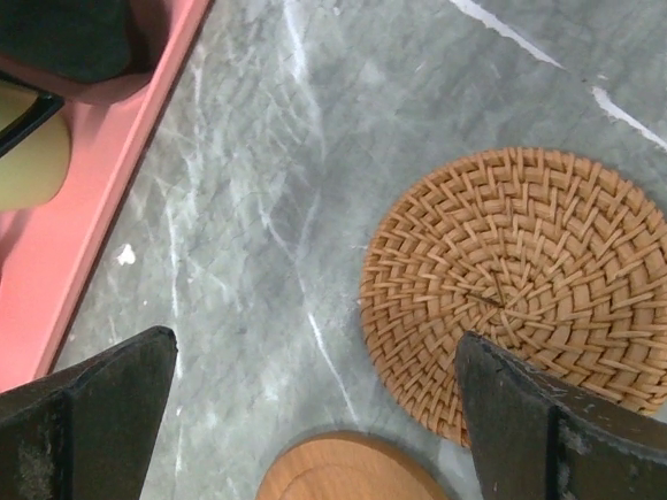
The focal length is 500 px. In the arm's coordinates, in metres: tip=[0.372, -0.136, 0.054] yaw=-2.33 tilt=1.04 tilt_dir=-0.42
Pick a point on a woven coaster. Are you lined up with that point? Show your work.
Woven coaster: at (524, 252)
Spot straight below the gripper: (363, 333)
Gap right in the image: about 0.056 m
Gap up in the image: about 0.027 m
Image right, in the arm's axes = (cos(yaw), sin(yaw)) = (cos(-2.33), sin(-2.33)) = (-0.688, -0.725)
Image up, in the arm's axes = (-sin(yaw), cos(yaw)) = (0.725, -0.688)
Move = gap right * image right + gap up * image up = 0.056 * (-0.688, -0.725) + 0.027 * (0.725, -0.688) = (-0.019, -0.059) m
Target = tip + move = (0.372, -0.136) + (-0.019, -0.059) = (0.353, -0.195) m
Length of the move = sqrt((-0.019)^2 + (-0.059)^2) = 0.062 m
Lined up (within 0.02 m)? 0.062 >= 0.02, so no
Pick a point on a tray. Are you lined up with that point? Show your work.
Tray: at (44, 240)
Spot straight below the gripper: (363, 333)
Gap right in the image: about -0.205 m
Gap up in the image: about 0.047 m
Image right, in the arm's axes = (cos(yaw), sin(yaw)) = (cos(-2.33), sin(-2.33)) = (-0.688, -0.725)
Image up, in the arm's axes = (-sin(yaw), cos(yaw)) = (0.725, -0.688)
Move = gap right * image right + gap up * image up = -0.205 * (-0.688, -0.725) + 0.047 * (0.725, -0.688) = (0.175, 0.116) m
Target = tip + move = (0.372, -0.136) + (0.175, 0.116) = (0.547, -0.020) m
Length of the move = sqrt(0.175^2 + 0.116^2) = 0.210 m
Lined up (within 0.02 m)? 0.210 >= 0.02, so no
